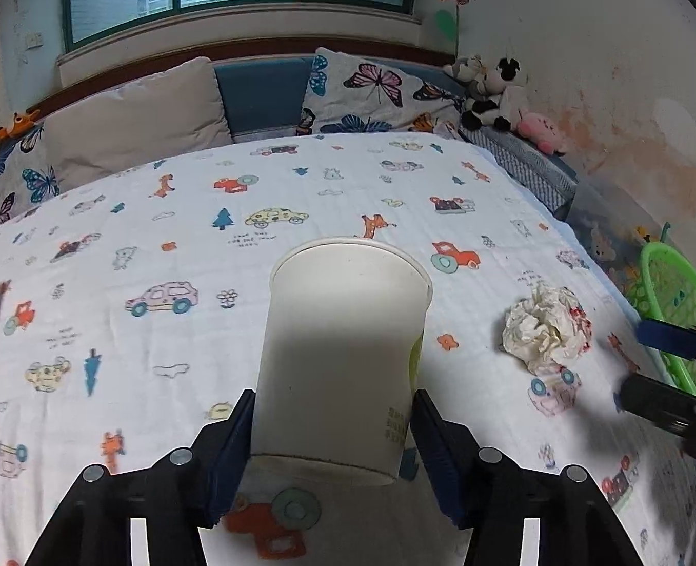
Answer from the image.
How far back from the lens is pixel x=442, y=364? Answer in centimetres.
17.4 cm

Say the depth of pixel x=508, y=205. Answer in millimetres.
326 mm

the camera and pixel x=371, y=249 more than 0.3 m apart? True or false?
false

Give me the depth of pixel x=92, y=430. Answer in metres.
0.118 m

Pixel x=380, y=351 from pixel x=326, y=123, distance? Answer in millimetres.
1001 mm

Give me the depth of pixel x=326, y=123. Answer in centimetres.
93.7 cm

